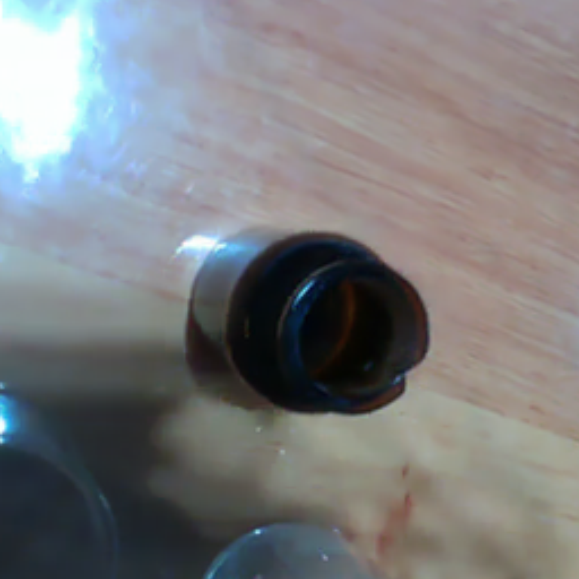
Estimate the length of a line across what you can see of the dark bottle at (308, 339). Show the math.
Real size ≈ 5.3 cm
Opposite edges: (305, 411), (313, 234)
Size in pixels = √((313 − 305)² + (411 − 234)²) = 177 px
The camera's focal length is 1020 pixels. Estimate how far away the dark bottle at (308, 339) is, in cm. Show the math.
Distance = focal length × real size ÷ size in pixels = 1020 × 5.3 ÷ 177 = 30.5 cm
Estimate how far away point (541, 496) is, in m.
0.412
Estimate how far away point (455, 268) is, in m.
0.388
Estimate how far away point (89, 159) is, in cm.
35.7
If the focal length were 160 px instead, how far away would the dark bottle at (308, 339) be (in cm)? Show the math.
Distance = focal length × real size ÷ size in pixels = 160 × 5.3 ÷ 177 = 4.8 cm
